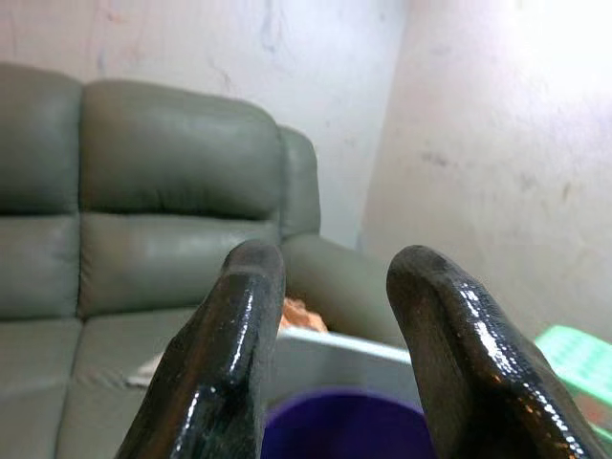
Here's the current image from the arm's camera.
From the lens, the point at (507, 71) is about 1095 millimetres away.
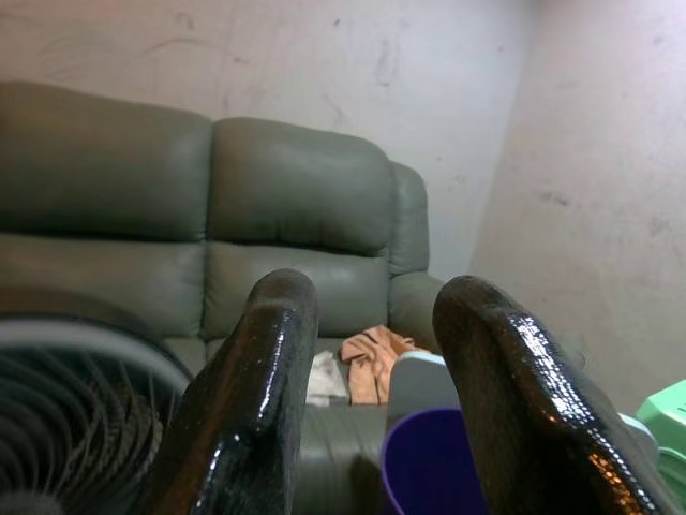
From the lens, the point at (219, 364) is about 66 millimetres away.
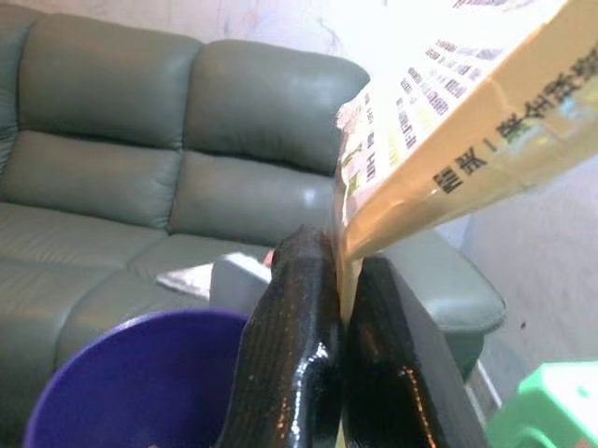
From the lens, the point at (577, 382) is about 505 millimetres away.
